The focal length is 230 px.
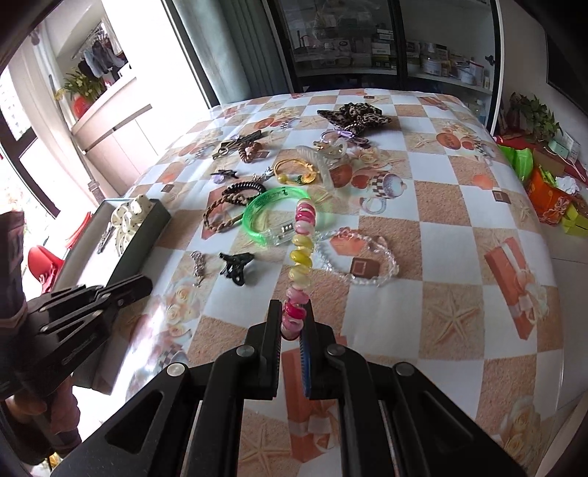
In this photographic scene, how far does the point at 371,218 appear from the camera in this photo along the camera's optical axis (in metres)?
0.218

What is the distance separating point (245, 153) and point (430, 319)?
0.336 meters

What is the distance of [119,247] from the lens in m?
0.263

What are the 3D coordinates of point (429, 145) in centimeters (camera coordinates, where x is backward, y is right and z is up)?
(-26.2, 21.1, 15.8)

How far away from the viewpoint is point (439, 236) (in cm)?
18.5

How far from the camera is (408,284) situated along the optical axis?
0.561 feet

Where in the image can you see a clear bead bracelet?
[358,257]

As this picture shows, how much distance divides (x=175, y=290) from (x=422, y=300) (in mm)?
246

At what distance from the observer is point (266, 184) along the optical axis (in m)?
0.288

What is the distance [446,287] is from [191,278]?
25.2cm

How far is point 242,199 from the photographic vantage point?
0.258 m

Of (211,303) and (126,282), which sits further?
(211,303)

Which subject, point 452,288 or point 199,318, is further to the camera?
point 199,318

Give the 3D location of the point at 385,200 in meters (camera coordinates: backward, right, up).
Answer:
(-0.227, 0.106, 0.055)

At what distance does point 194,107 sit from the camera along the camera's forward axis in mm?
640

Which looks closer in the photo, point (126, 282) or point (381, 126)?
point (126, 282)

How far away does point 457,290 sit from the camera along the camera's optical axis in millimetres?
152

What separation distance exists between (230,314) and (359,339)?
114 millimetres
